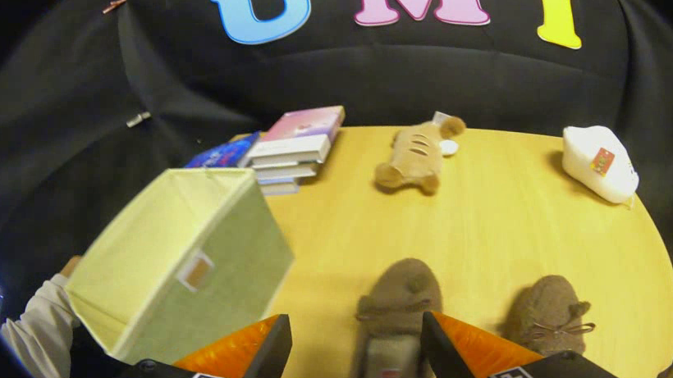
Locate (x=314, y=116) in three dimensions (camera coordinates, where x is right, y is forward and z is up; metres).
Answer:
(-0.054, 0.632, 0.201)

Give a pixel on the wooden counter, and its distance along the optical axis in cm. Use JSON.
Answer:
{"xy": [496, 232], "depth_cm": 34.8}

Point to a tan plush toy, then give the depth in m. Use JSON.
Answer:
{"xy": [417, 155], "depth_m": 0.458}

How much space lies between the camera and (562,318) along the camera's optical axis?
0.15m

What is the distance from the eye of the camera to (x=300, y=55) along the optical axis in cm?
70.3

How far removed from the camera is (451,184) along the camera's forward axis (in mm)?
468

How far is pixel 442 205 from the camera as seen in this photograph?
1.391ft

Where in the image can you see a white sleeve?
[40, 331]

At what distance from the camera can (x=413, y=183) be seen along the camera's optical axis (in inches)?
18.20

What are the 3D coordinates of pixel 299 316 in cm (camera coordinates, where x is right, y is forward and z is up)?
(-4.8, 29.8, -18.0)

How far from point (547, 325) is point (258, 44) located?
3.126 feet

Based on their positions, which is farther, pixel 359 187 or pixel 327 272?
pixel 359 187

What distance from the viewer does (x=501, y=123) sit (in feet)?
2.21

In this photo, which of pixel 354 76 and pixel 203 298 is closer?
pixel 203 298

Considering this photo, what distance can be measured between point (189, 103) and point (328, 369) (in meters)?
1.10

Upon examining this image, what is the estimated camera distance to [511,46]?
510mm

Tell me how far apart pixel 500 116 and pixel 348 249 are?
64.2 cm

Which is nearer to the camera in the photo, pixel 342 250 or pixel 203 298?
pixel 203 298

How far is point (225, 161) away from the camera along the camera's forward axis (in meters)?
0.60

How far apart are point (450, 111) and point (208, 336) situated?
799mm
